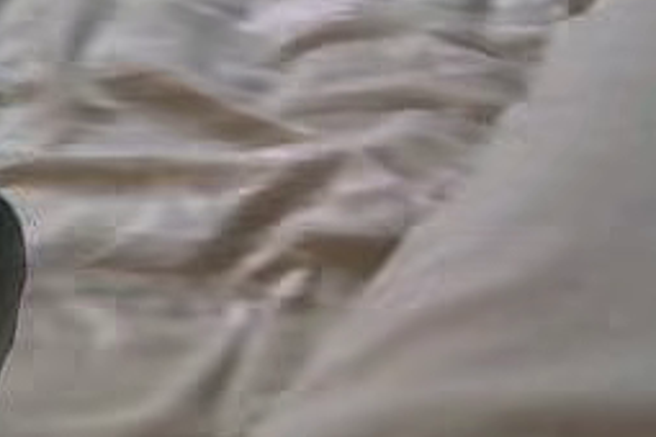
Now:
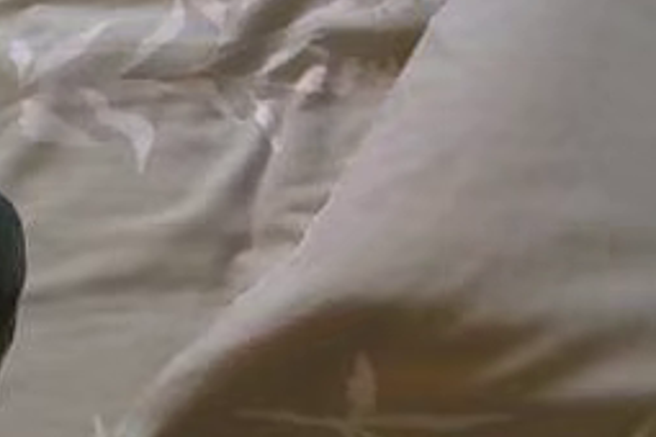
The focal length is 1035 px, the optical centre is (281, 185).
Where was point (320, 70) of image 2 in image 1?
[299, 275]
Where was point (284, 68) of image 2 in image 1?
[262, 269]
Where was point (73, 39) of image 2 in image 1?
[44, 222]
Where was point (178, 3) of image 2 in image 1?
[159, 196]
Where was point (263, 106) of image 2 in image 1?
[237, 307]
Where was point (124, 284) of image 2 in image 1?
out of view
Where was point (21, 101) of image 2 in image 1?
out of view
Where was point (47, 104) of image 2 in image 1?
hidden
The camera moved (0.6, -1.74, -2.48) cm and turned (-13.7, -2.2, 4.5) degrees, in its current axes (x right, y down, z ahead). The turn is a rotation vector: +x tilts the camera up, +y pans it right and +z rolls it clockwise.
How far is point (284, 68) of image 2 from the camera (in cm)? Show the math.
Same point in image 1: (262, 269)
Lens distortion: small
Corrected for the turn = (262, 269) rotated by (13.7, 2.2, -4.5) degrees = (299, 20)
Parallax in y = 20 - 68 = -48 px
Pixels from centre = 20 - 185 = -165 px
Depth = (focal length * move down - pixels from centre * move ahead) / parallax = (1035 * (-1.74) - (-165) * (-2.48)) / (-48) = (-1800.9 - 409.2) / (-48) = -2210.1 / (-48) = 46.0 cm
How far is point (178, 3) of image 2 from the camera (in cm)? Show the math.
Same point in image 1: (159, 196)
Lens distortion: small
Corrected for the turn = (159, 196) rotated by (13.7, 2.2, -4.5) degrees = (188, -47)
Parallax in y = -47 - 3 = -50 px
Pixels from centre = -47 - 185 = -232 px
Depth = (focal length * move down - pixels from centre * move ahead) / parallax = (1035 * (-1.74) - (-232) * (-2.48)) / (-50) = (-1800.9 - 575.36) / (-50) = -2376.26 / (-50) = 47.5 cm
